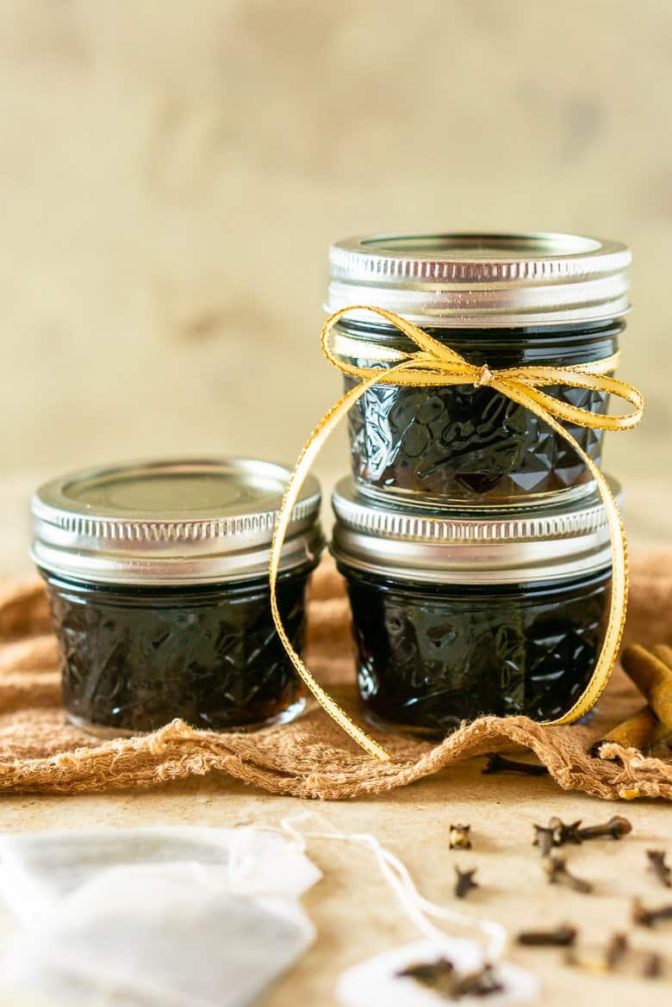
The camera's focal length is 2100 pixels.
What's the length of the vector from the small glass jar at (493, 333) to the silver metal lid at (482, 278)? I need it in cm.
1.3 centimeters
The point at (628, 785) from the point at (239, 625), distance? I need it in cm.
10.6 centimeters
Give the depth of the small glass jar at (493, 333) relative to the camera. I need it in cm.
50.3 centimeters
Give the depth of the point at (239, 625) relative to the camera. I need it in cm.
53.1 centimeters
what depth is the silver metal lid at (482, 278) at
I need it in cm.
50.1 centimeters
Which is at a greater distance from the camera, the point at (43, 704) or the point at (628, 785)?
The point at (43, 704)
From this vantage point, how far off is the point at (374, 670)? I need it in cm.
54.2 centimeters
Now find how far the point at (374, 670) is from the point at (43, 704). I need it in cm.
9.6 centimeters
